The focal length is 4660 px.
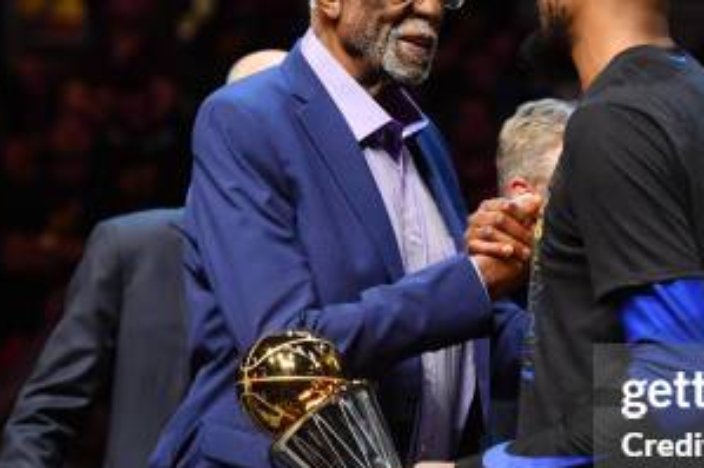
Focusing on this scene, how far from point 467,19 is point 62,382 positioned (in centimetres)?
1032

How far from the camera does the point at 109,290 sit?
9.32 m

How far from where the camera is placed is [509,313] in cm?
752

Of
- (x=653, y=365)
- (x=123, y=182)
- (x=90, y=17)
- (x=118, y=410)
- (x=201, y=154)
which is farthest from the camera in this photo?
(x=90, y=17)

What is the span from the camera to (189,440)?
278 inches

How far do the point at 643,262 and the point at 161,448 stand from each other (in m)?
1.34

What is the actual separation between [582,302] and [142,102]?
11.7m

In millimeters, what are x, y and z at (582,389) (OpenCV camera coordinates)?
(307, 207, 6189)

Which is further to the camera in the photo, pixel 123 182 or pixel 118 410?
pixel 123 182

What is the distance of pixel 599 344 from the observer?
6.17 m

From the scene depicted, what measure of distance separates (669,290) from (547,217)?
32 cm

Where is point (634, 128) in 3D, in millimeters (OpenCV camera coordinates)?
(372, -140, 6130)

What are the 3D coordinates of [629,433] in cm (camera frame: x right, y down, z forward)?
(36, 26, 604)

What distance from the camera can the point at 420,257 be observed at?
7165 millimetres

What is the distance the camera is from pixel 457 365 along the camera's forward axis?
7239 mm

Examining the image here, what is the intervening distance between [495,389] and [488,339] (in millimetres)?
363

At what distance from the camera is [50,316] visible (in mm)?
14675

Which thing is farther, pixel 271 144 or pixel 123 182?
pixel 123 182

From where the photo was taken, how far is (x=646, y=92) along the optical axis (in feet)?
20.3

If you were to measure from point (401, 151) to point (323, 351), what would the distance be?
875 mm

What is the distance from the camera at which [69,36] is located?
74.5ft

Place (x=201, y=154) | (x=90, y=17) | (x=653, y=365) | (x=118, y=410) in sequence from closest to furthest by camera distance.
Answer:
(x=653, y=365) < (x=201, y=154) < (x=118, y=410) < (x=90, y=17)

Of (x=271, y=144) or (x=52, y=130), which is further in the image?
(x=52, y=130)
